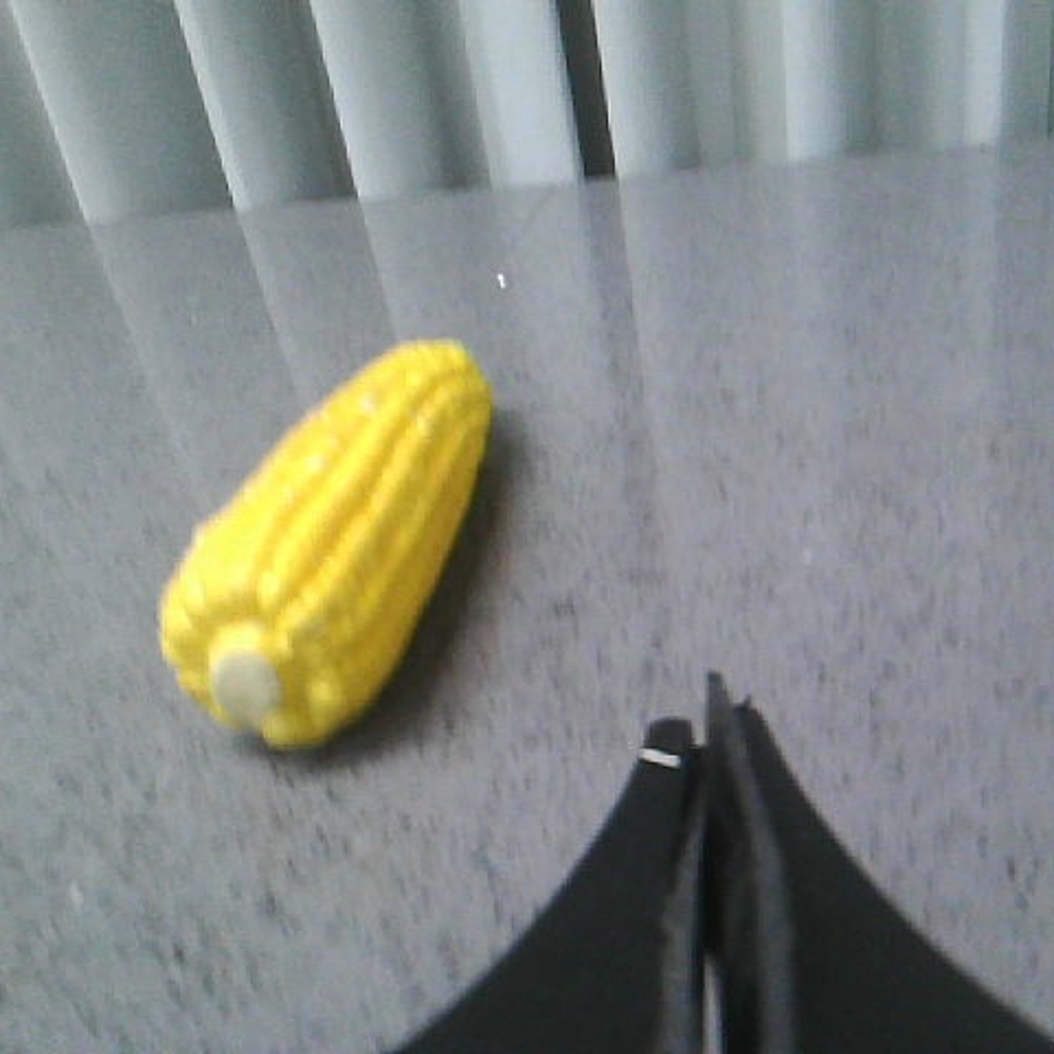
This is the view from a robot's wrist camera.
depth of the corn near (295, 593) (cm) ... 22.1
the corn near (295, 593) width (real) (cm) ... 4.9
